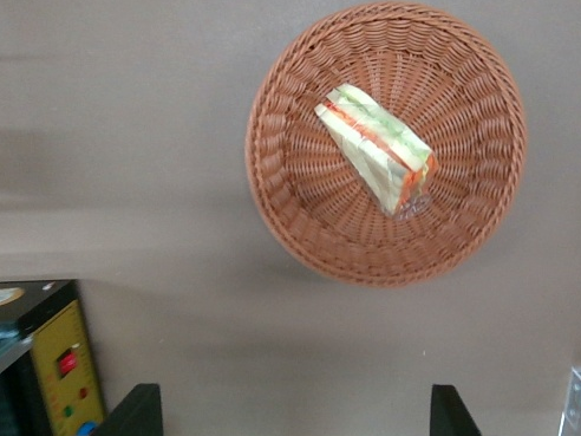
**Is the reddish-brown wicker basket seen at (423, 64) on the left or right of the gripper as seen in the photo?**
right

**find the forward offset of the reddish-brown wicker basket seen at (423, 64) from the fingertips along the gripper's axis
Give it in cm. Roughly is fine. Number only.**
36

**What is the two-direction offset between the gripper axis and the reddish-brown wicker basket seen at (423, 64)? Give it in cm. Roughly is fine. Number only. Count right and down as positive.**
(11, -19)

